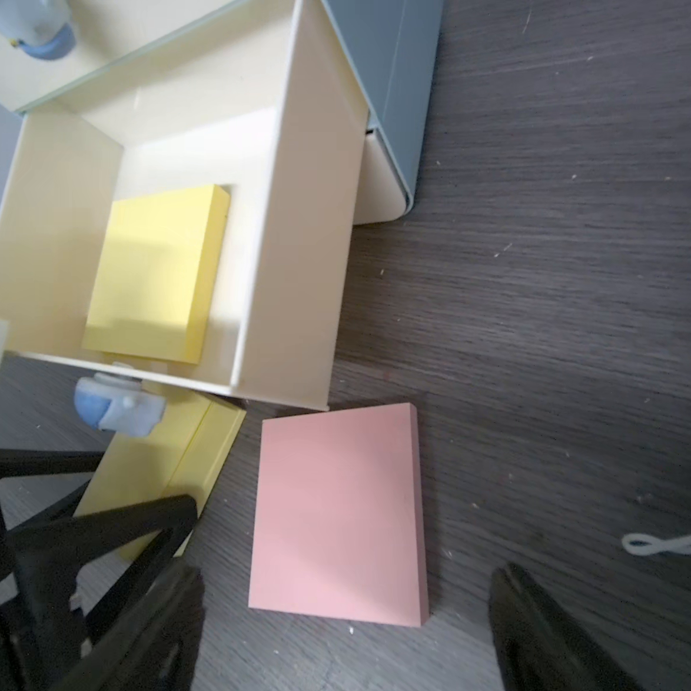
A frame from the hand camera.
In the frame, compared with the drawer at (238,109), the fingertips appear lower.
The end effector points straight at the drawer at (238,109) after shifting 5.6 centimeters to the left and 10.2 centimeters up.
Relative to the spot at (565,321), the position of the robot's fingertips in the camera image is lower.
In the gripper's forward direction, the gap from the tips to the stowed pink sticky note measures 5.2 centimeters.
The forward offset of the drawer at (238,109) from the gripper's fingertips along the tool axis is 15.2 centimeters.
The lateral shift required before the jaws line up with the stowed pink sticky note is 0.8 centimeters to the left.
